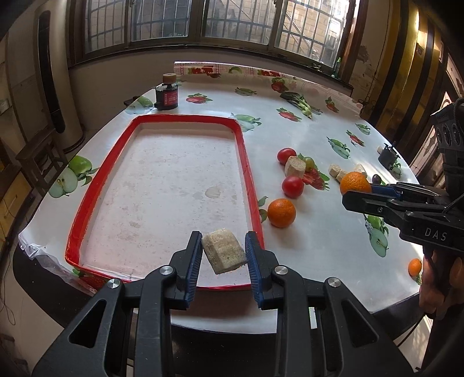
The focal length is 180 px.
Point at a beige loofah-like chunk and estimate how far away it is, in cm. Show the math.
Location: (222, 251)
Opposite edges: (207, 258), (240, 242)
Size in the image = sqrt((240 - 207)**2 + (258 - 242)**2) = 37 px
True size ~ 2.3 cm
Distance = focal length * true size / size in the image = 180 * 2.3 / 37 = 11.2 cm
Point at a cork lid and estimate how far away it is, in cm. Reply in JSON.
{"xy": [169, 78], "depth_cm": 35.2}
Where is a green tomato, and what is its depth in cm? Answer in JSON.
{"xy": [309, 163], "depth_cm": 28.9}
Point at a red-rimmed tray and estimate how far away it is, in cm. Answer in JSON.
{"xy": [87, 200], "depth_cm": 17.3}
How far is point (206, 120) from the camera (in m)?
0.33
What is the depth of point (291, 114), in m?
0.48
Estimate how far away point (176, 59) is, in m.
1.14
